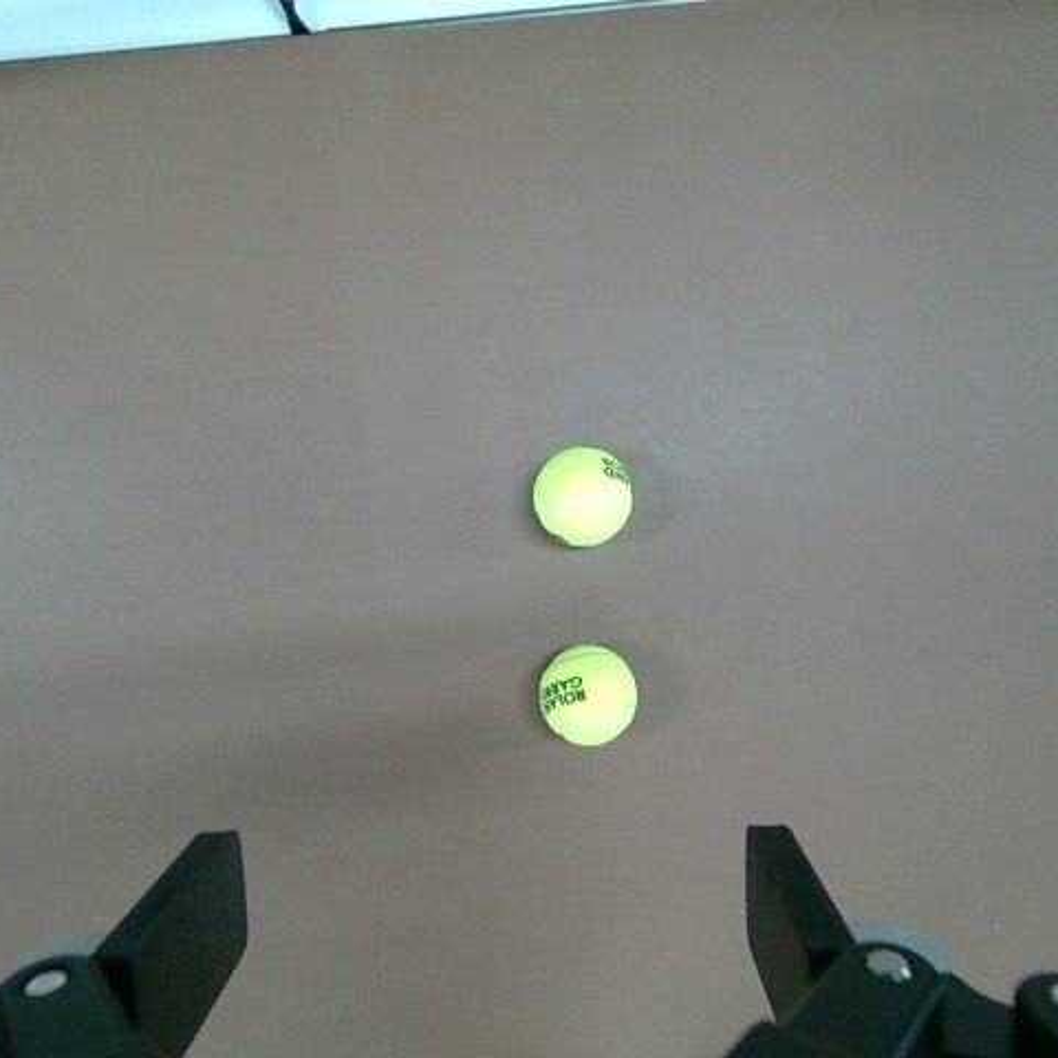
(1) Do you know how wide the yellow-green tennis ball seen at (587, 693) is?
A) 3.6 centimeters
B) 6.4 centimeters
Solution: B
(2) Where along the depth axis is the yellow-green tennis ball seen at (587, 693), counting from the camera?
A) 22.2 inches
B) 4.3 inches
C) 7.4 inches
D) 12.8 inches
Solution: A
